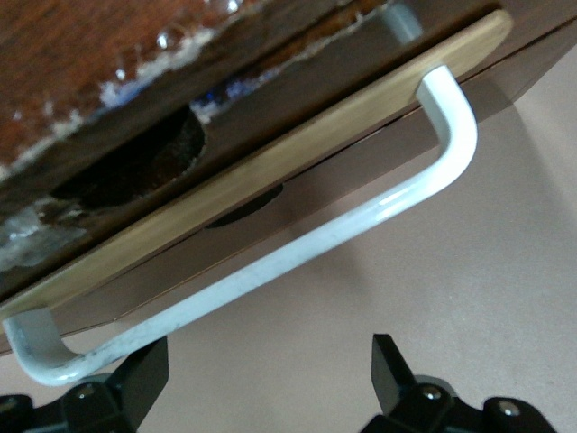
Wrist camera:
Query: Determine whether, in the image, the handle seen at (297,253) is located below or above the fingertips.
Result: Above
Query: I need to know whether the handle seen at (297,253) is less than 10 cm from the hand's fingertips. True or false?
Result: True
